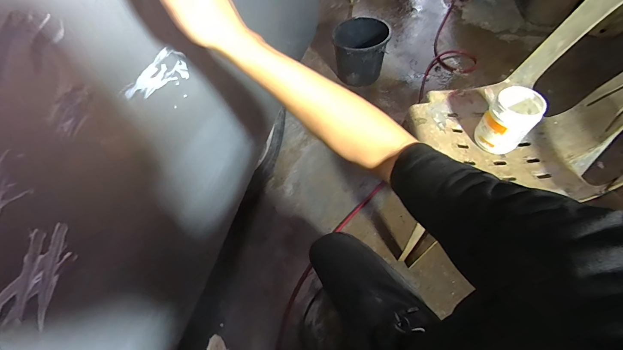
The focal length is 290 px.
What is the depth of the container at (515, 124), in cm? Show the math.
Edges: (533, 89), (484, 150)
True size ≈ 18.2 cm
Size in the image = √((533 - 484)² + (150 - 89)²) = 78 px
Distance from the camera = focal length × true size / size in the image = 290 × 18.2 / 78 = 67.7 cm
